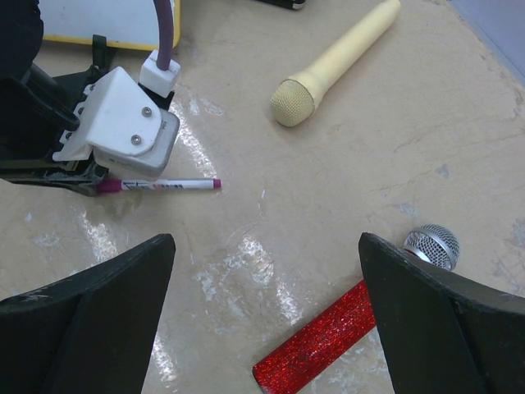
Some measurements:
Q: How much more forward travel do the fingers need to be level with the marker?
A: About 141mm along the axis.
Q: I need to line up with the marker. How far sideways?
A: Probably 161mm to the left.
